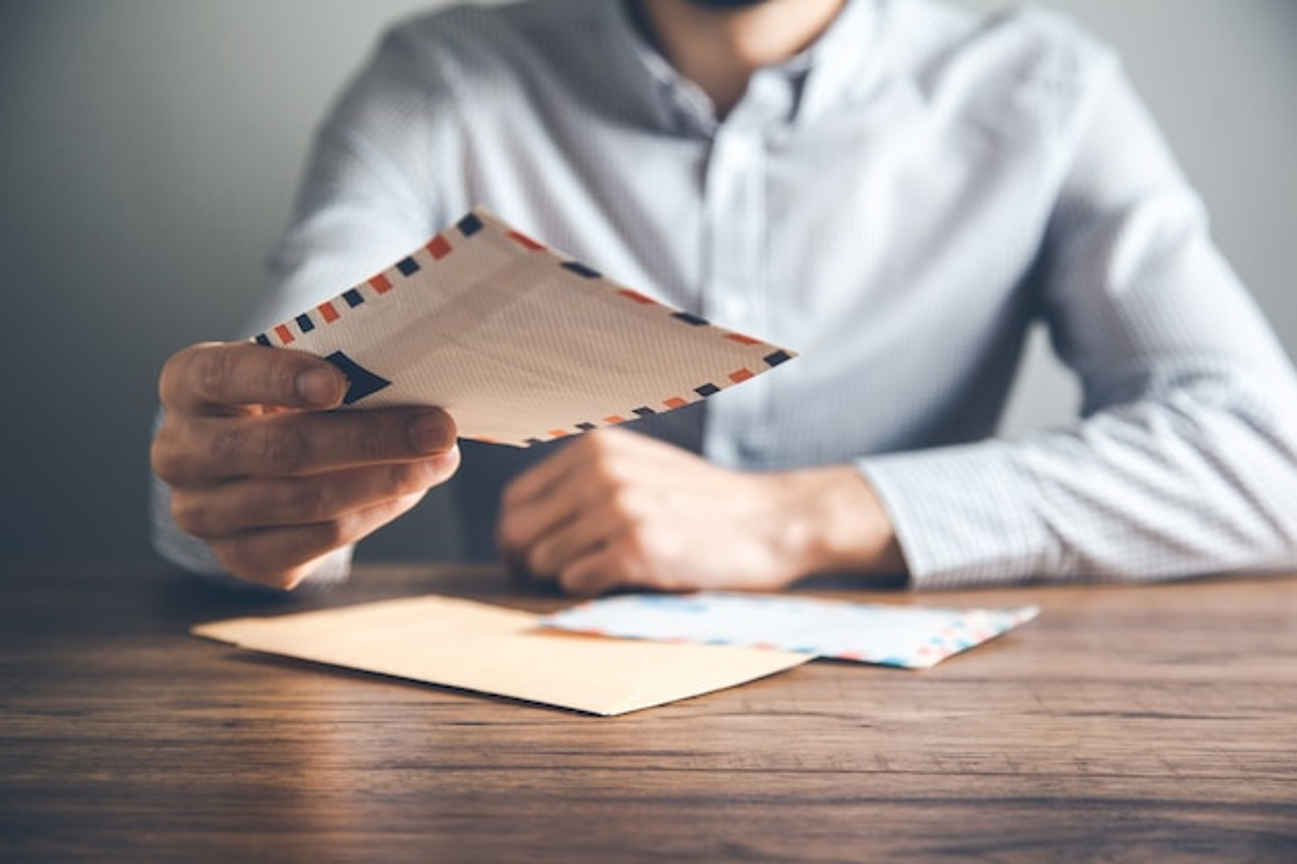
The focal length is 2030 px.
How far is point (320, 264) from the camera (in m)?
1.025
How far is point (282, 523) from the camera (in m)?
0.742
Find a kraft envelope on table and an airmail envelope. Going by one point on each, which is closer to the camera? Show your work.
Kraft envelope on table: at (500, 655), depth ≈ 71.3 cm
Airmail envelope: at (516, 340), depth ≈ 61.3 cm
Depths: 61.3 < 71.3
Answer: airmail envelope
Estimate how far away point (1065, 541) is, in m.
0.919
